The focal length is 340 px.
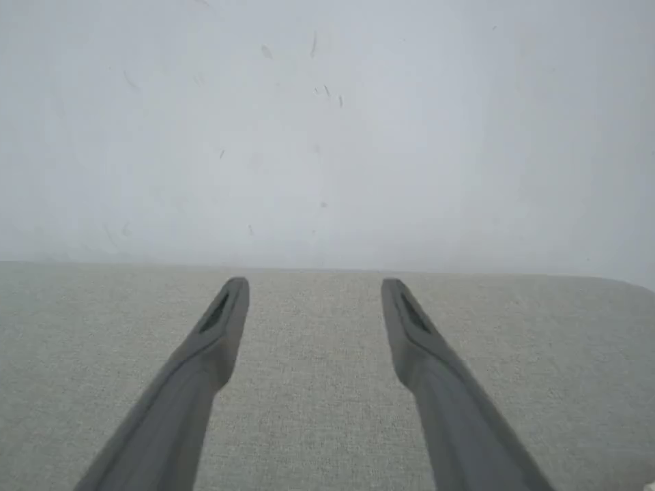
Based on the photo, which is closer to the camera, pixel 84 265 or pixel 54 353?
pixel 54 353

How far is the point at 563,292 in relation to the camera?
1.289ft

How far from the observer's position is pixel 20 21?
1.374 ft

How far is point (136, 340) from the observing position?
29.7 centimetres

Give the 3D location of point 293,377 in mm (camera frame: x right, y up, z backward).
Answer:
(-27, -104, -264)

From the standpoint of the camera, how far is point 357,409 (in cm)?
24.0

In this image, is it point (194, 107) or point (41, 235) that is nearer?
point (194, 107)

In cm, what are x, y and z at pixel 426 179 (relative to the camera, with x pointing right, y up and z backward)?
(14.5, 9.7, -49.6)

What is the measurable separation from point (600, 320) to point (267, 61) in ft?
1.587

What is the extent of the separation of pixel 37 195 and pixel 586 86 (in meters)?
0.848

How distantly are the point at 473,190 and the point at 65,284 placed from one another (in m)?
0.561

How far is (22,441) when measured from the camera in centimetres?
20.9

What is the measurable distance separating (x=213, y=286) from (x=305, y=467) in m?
0.240

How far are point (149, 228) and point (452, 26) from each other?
54.1 cm

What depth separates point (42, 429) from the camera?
217 millimetres

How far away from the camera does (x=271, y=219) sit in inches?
21.49

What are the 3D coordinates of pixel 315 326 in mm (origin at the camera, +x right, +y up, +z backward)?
(-11, -78, -319)

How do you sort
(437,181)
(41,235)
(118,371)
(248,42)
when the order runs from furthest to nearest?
(41,235), (437,181), (248,42), (118,371)

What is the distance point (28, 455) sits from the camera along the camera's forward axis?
0.660ft

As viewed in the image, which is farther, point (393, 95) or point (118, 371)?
point (393, 95)

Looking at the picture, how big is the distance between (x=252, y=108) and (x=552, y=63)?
38.7cm

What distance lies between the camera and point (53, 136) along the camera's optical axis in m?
0.498

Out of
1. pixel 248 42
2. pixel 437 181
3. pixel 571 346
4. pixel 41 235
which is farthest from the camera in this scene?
pixel 41 235
